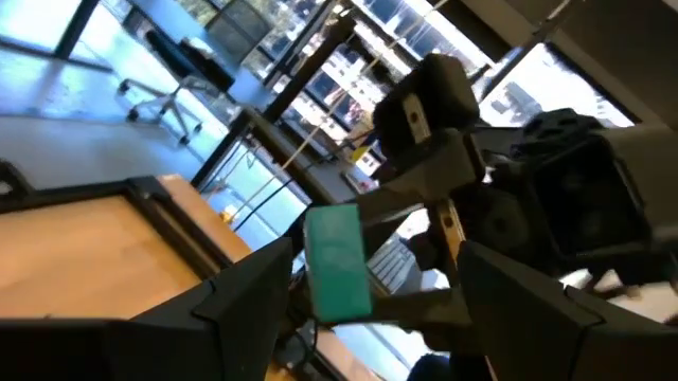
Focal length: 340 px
Question: What's the biggest dimension of the green-and-white plug-in charger block? Use a full sentence.
Answer: Measured along its longest side, the green-and-white plug-in charger block is about 35 millimetres.

Question: How far off is the green-and-white plug-in charger block from whoever took this picture? Use a full sentence.
Answer: From where the picture was taken, the green-and-white plug-in charger block is about 108 millimetres away.

Question: teleop here, will the green-and-white plug-in charger block fit between the pads at 30 millimetres open?
Answer: yes

